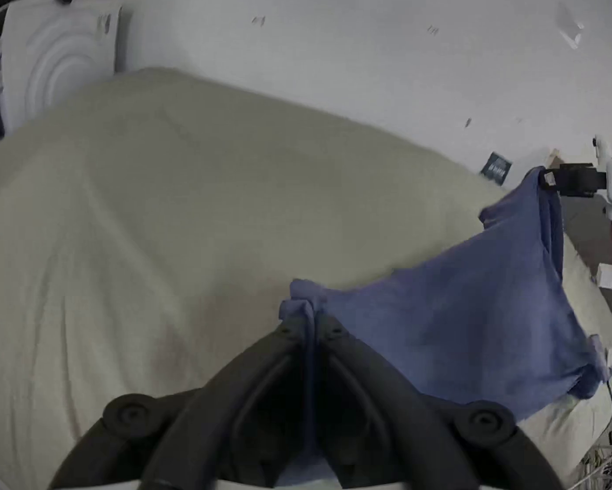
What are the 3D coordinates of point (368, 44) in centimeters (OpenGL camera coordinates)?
(22.7, 72.6, -69.0)

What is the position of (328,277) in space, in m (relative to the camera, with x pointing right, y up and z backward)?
(0.028, -0.040, -0.302)

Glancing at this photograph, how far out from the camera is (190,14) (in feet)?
2.016

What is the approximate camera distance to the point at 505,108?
76.9 centimetres

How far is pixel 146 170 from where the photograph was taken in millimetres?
326

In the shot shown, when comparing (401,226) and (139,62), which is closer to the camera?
(401,226)

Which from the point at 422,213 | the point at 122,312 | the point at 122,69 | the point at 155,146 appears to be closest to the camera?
the point at 122,312

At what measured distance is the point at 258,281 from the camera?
0.888 feet

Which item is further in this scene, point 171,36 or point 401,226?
point 171,36

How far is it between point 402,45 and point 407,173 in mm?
546

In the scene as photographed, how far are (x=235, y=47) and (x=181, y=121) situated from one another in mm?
548

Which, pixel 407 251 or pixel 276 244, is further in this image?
pixel 407 251

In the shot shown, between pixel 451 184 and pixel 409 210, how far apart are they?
35.1 centimetres

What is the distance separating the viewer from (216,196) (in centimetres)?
33.6

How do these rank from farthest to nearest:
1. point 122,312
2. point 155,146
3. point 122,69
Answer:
point 122,69
point 155,146
point 122,312

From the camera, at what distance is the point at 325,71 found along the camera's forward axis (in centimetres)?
77.8

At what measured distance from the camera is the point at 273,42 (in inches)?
27.85

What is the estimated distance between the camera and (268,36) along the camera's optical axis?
0.694 metres

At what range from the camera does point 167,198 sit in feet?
1.001

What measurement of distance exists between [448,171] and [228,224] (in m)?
0.813

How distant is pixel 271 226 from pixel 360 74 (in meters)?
0.799

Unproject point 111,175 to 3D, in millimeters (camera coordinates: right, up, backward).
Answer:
(-297, 94, -295)

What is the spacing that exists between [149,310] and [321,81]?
93.4 centimetres
